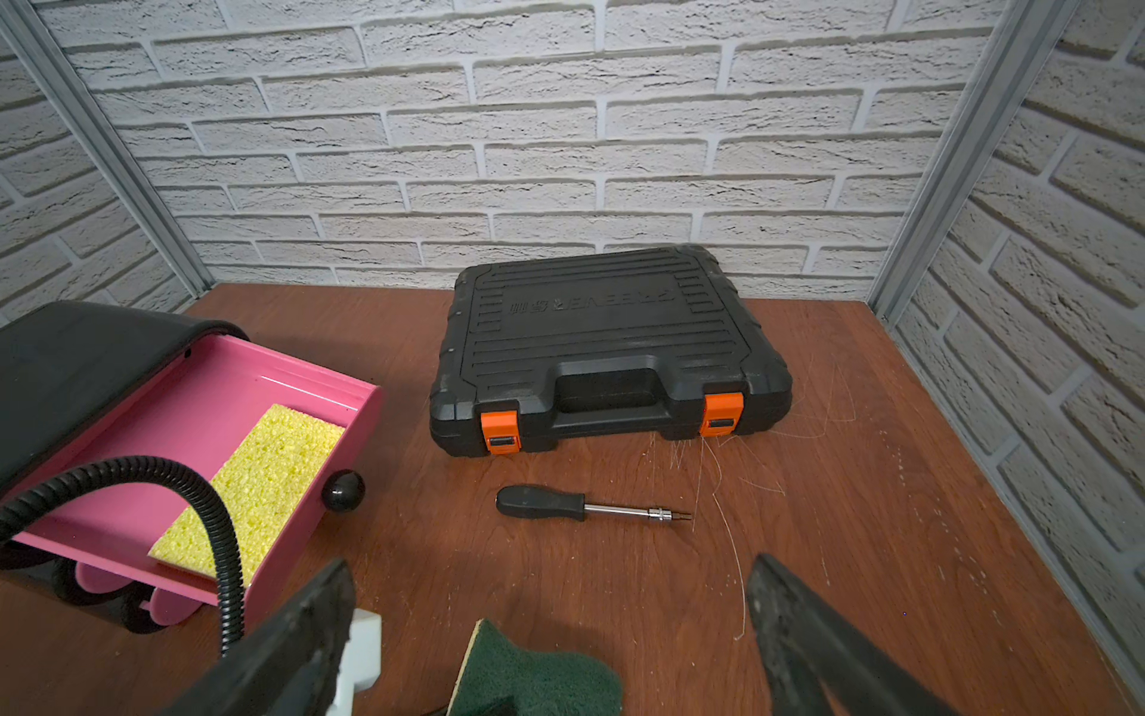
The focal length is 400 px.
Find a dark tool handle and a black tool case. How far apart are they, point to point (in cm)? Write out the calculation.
Dark tool handle: at (522, 500), depth ≈ 38.1 cm
Black tool case: at (602, 344), depth ≈ 43.9 cm
Gap in the image plane ≈ 16.2 cm
Depth gap = 43.9 − 38.1 = 5.8 cm
Straight-line distance = √(gap in the image plane² + depth gap²) = √(16.2² + 5.8²) = 17.2 cm
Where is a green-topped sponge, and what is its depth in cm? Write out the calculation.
Position in the image: (554, 684)
Edge pixels: (461, 667), (607, 667)
Size in the image = 607 − 461 = 146 px
Physical size ≈ 10.7 cm
Depth = focal length × physical size ÷ size in the image = 400 × 10.7 ÷ 146 = 29.3 cm
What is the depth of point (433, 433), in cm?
40.8
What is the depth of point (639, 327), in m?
0.457
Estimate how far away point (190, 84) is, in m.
0.584
